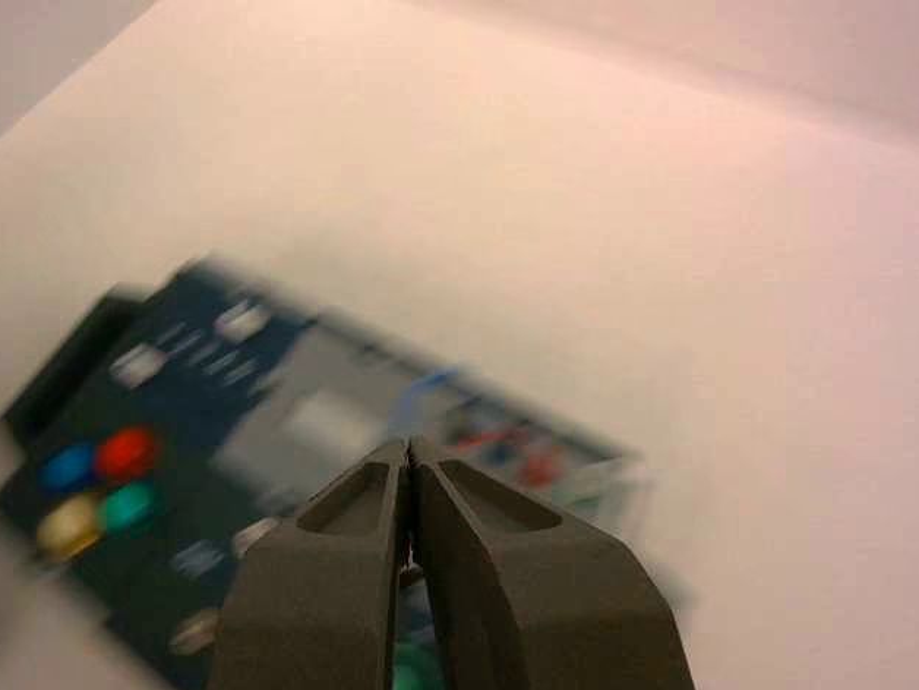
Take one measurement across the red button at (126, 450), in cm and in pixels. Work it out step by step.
Physical span ≈ 2.9 cm
Opposite edges: (126, 429), (126, 481)
Apparent span = 481 − 429 = 52 px
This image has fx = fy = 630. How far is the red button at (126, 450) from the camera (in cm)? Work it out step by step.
Depth = focal length × physical span ÷ apparent span = 630 × 2.9 ÷ 52 = 35.1 cm
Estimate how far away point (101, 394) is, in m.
0.381
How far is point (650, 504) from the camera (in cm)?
37.5
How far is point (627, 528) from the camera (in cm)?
37.1
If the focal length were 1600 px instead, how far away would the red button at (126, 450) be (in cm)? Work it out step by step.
Depth = focal length × physical span ÷ apparent span = 1600 × 2.9 ÷ 52 = 89.2 cm
